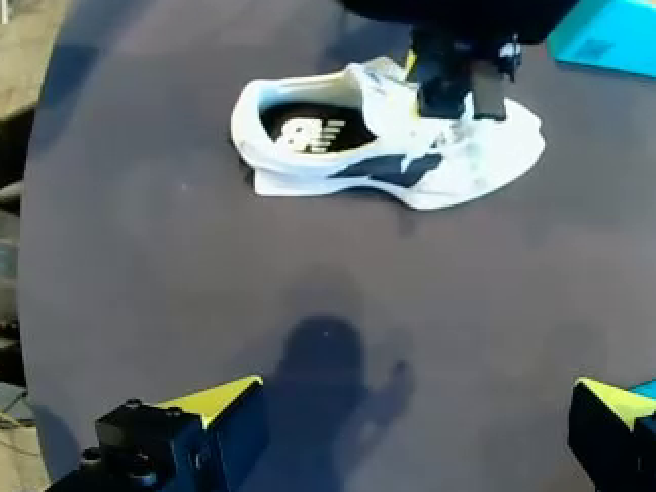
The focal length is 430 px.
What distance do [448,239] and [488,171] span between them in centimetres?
8.0

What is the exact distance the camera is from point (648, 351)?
385 millimetres

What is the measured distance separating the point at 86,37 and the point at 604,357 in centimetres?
73.5

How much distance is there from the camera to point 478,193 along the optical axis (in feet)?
1.246

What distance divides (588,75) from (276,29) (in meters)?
0.383

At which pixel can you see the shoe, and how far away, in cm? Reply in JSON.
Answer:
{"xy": [383, 138], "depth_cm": 31.5}

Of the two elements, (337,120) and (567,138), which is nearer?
(337,120)

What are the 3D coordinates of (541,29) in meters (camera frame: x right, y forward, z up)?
(0.096, 0.162, 0.103)

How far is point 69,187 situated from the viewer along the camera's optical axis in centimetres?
41.4

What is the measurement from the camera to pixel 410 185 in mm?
375

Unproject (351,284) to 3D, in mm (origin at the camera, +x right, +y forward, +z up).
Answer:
(22, 400, -36)

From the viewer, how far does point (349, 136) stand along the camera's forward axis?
376 mm

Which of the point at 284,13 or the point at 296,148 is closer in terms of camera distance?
the point at 296,148

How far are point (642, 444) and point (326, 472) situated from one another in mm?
370

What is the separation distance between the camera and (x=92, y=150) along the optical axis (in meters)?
0.419

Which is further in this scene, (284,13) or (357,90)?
(284,13)

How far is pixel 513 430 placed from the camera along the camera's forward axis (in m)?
0.380

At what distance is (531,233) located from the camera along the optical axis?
404 millimetres
